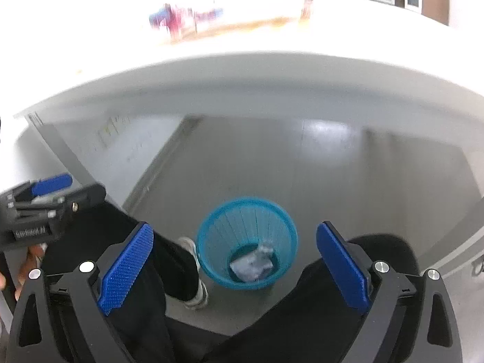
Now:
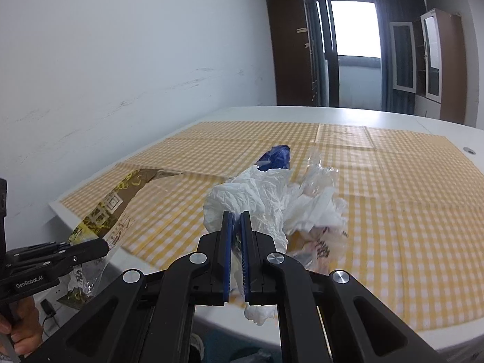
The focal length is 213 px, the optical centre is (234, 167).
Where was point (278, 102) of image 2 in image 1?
hidden
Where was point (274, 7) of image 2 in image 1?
out of view
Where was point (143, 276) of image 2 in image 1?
on the gripper
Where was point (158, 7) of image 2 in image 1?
out of view
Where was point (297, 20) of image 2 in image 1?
out of view
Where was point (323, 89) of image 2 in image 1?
out of view
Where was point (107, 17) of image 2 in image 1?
out of view
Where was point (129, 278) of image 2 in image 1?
on the gripper
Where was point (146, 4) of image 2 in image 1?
out of view
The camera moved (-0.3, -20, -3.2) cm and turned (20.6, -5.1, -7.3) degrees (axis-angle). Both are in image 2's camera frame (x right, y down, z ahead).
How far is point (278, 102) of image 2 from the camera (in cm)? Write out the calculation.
Same point in image 1: hidden, so can't triangulate
Depth by eye ≈ 249.0 cm
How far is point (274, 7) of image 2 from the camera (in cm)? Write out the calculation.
Same point in image 1: out of view, so can't triangulate
Depth by eye ≈ 194.6 cm
